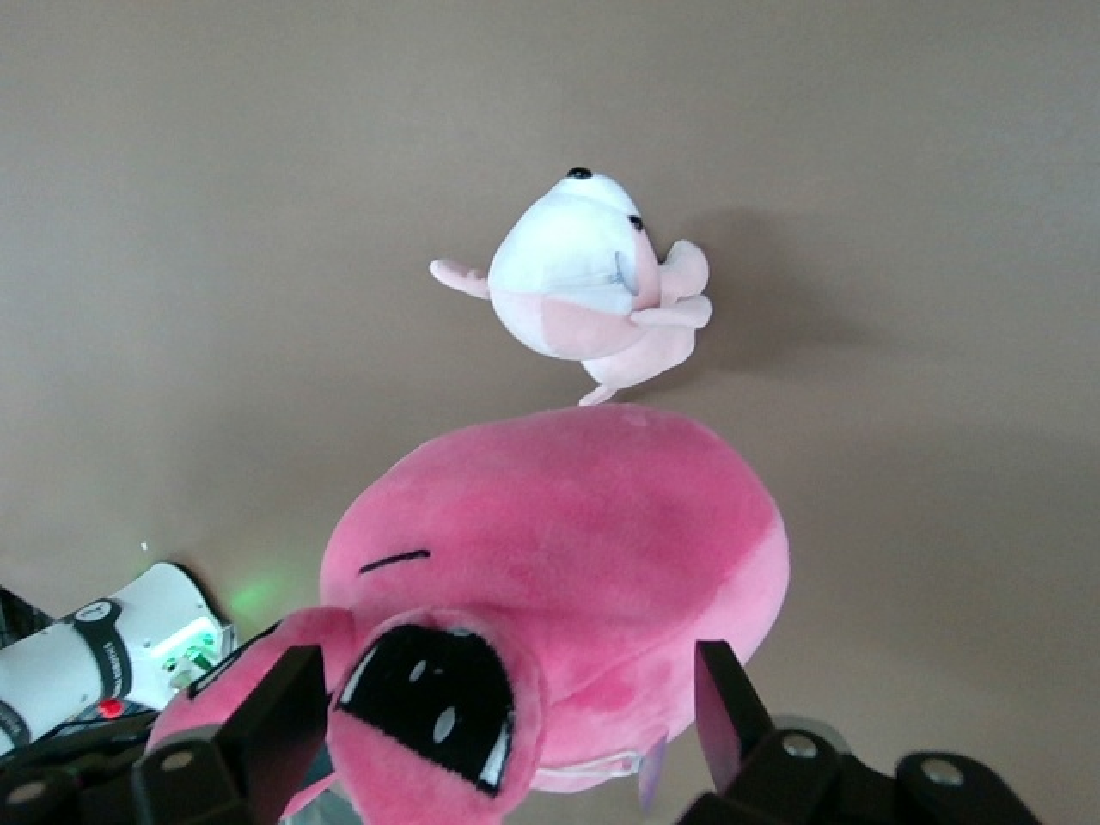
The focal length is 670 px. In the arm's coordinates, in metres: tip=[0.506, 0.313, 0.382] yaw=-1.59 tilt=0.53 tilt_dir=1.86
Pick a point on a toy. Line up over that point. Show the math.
Toy: at (585, 549)
Spot straight below the gripper: (519, 647)
Offset right in the picture ≈ -0.001 m
Offset up in the picture ≈ 0.010 m
Picture right, in the arm's axes = (cos(yaw), sin(yaw)) = (cos(-1.59), sin(-1.59)) = (-0.019, -1.000)
Picture up, in the arm's axes = (-sin(yaw), cos(yaw)) = (1.000, -0.019)
Move = offset right × picture right + offset up × picture up = -0.001 × (-0.019, -1.000) + 0.010 × (1.000, -0.019) = (0.010, 0.001) m
Target = tip + move = (0.506, 0.313) + (0.010, 0.001) = (0.516, 0.314) m
Length of the move = √(0.010² + 0.001²) = 0.010 m
Lined up already (within 0.02 m)? 0.010 < 0.02, so yes
